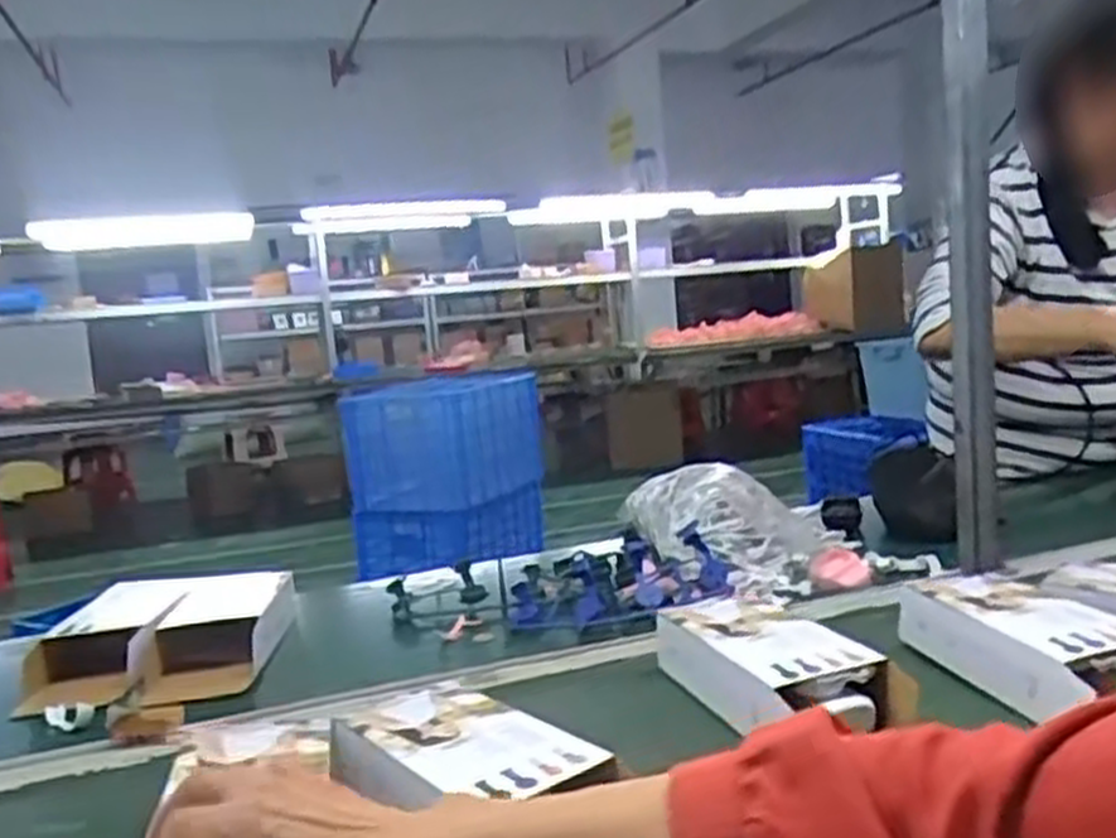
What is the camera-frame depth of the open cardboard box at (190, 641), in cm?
97.0
